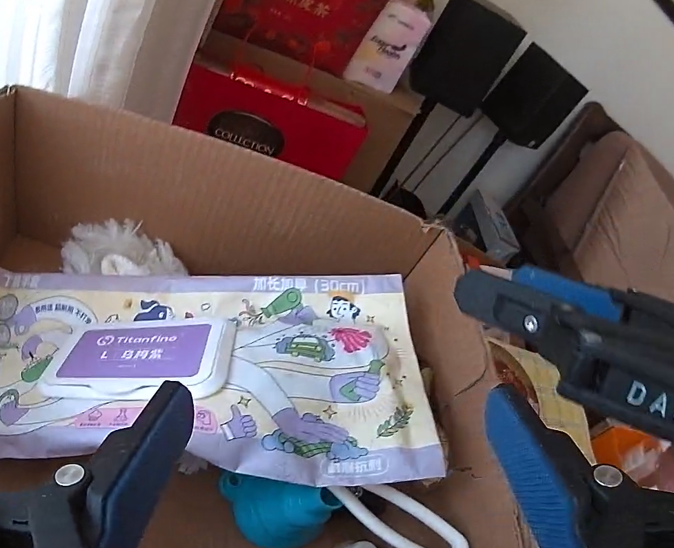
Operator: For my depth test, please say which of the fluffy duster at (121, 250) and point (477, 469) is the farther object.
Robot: the fluffy duster at (121, 250)
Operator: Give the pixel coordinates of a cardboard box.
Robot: (217, 188)
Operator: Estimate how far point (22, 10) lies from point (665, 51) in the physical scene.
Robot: Around 141.8 centimeters.
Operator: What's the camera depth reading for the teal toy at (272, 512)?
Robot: It's 20.9 centimeters away.
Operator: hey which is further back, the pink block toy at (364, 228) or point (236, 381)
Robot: I'd need a view that shows the pink block toy, and this one doesn't.
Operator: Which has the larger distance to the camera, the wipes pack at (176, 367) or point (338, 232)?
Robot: Point (338, 232), it's more distant.
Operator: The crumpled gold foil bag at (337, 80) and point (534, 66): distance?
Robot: I can't tell, because I don't see any crumpled gold foil bag.
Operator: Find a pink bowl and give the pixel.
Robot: I can't spot any pink bowl.
